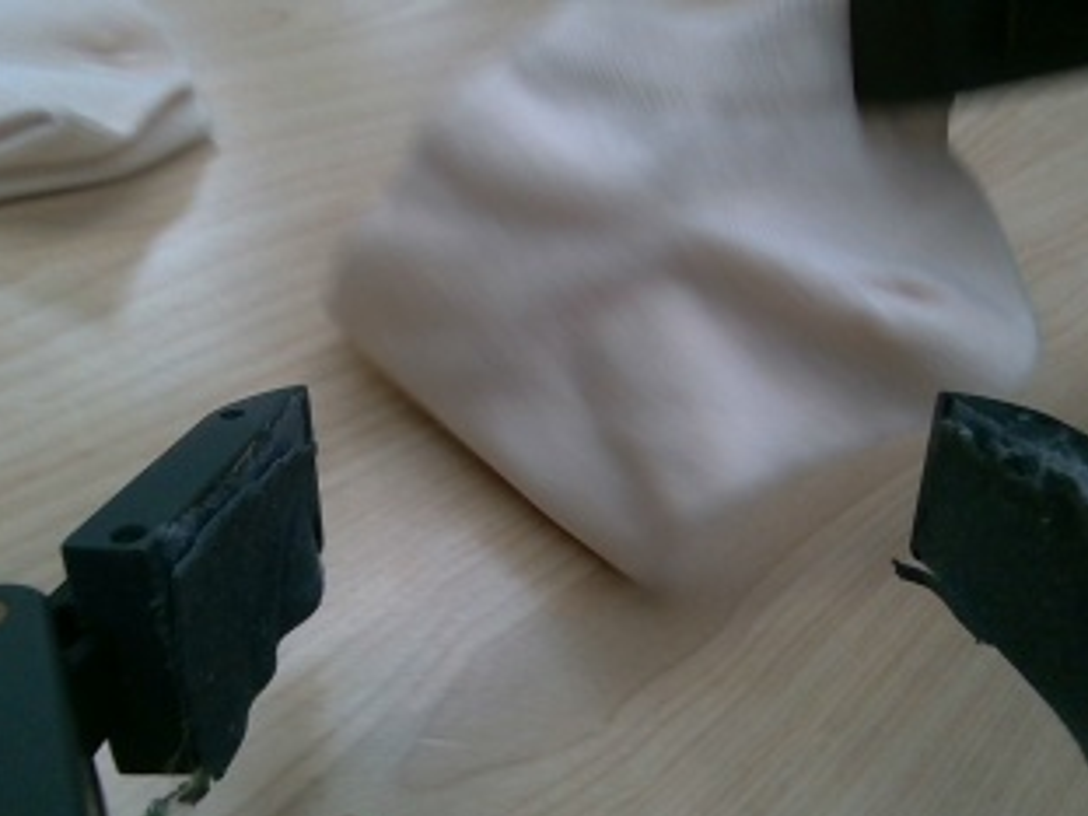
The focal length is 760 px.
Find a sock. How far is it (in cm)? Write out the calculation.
Position in the image: (676, 316)
Edges: (458, 436), (889, 125)
Size in the image = √((889 - 458)² + (436 - 125)²) = 531 px
True size ≈ 8.8 cm
Depth = focal length × true size / size in the image = 760 × 8.8 / 531 = 12.6 cm
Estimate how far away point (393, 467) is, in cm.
14.8
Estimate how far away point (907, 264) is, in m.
0.115
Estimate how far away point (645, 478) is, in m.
0.126
